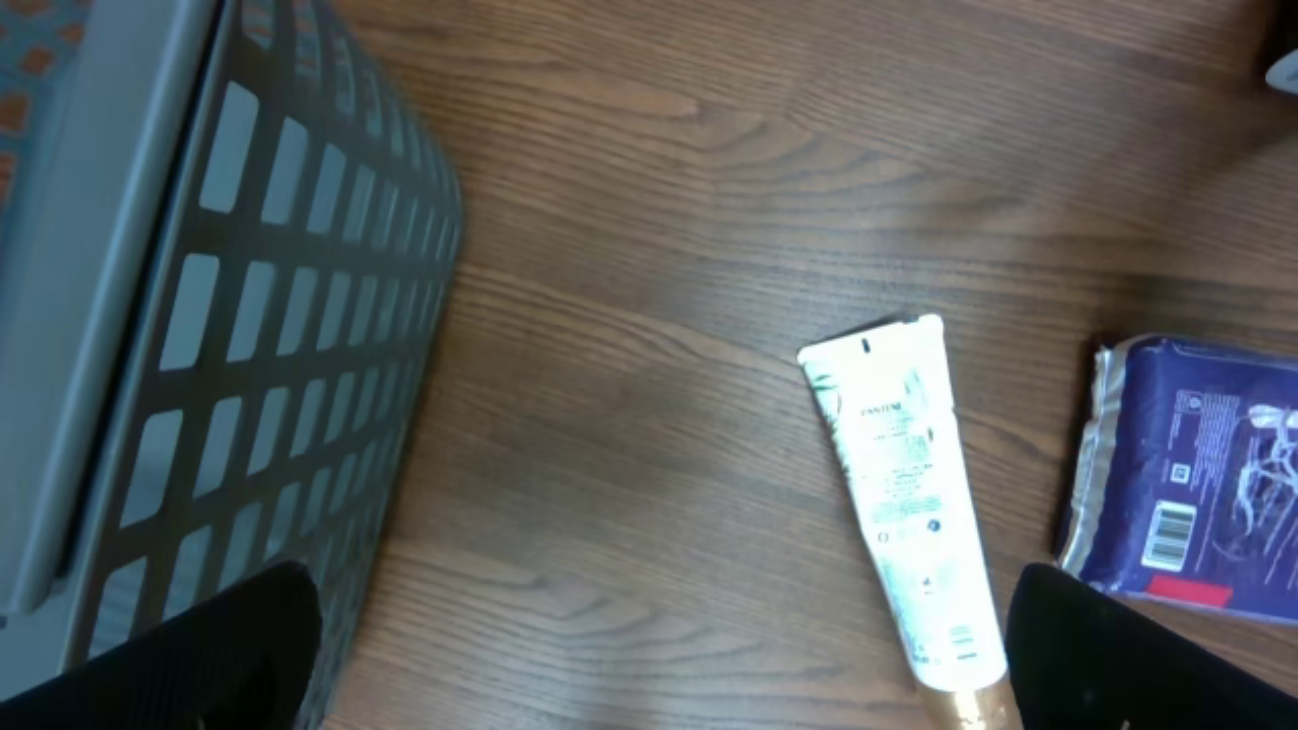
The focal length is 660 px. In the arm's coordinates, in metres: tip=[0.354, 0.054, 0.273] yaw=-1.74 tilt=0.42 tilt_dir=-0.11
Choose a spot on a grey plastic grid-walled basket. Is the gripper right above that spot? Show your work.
Grey plastic grid-walled basket: pixel (268, 366)
Spot straight below the gripper: (664, 406)
Error right in the picture: about -0.108 m
Error up in the picture: about 0.030 m
Picture right, in the arm's axes = (cos(yaw), sin(yaw)) = (cos(-1.74), sin(-1.74)) = (-0.168, -0.986)
Picture up, in the arm's axes = (-sin(yaw), cos(yaw)) = (0.986, -0.168)
Move = error right * picture right + error up * picture up = -0.108 * (-0.168, -0.986) + 0.030 * (0.986, -0.168) = (0.048, 0.101) m
Goal = tip + move = (0.354, 0.054) + (0.048, 0.101) = (0.402, 0.155) m
Length of the move = sqrt(0.048^2 + 0.101^2) = 0.112 m
Lined up (within 0.02 m)? 0.112 >= 0.02, so no
